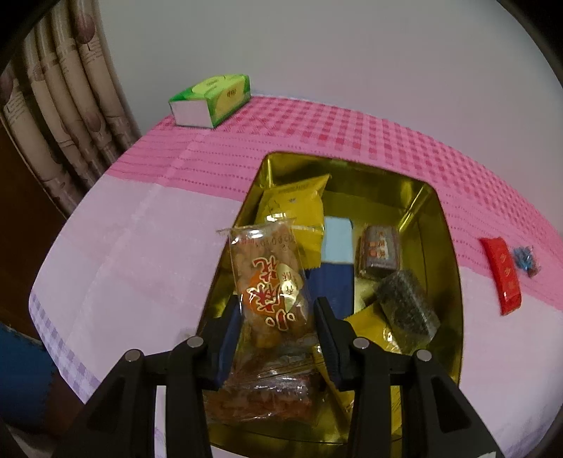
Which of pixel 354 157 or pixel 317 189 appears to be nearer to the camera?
pixel 317 189

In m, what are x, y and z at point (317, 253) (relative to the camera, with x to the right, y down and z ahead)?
(0.029, 0.008, 0.155)

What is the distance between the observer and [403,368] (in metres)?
0.063

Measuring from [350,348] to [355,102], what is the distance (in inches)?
17.06

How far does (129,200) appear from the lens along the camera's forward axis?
0.789 ft

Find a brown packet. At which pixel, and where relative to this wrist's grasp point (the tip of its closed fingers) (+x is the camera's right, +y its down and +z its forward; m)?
(380, 252), offset (0.086, -0.027, 0.036)

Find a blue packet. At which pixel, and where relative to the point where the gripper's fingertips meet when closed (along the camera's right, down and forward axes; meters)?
(336, 260), offset (0.048, -0.020, 0.039)

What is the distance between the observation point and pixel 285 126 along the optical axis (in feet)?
1.024

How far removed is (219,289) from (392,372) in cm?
10.7

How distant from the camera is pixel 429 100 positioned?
263 mm

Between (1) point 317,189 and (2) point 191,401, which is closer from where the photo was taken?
(2) point 191,401

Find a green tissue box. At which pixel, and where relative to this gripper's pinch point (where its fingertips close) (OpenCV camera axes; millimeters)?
[211, 100], offset (-104, -261, 148)

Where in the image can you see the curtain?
[63, 116]

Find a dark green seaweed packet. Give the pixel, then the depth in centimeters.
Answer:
[406, 306], 12.8 centimeters

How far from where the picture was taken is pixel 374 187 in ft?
0.654

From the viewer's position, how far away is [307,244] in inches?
6.32

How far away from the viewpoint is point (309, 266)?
15.3cm

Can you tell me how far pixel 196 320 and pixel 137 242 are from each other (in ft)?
0.386

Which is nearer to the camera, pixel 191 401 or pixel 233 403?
pixel 191 401

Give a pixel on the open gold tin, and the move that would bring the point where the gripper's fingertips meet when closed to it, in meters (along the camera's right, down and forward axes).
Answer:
(447,253), offset (0.143, -0.026, 0.010)

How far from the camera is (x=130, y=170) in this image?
0.907 feet

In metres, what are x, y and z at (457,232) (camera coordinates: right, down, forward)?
(0.226, -0.013, 0.202)

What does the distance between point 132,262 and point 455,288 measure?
299 mm
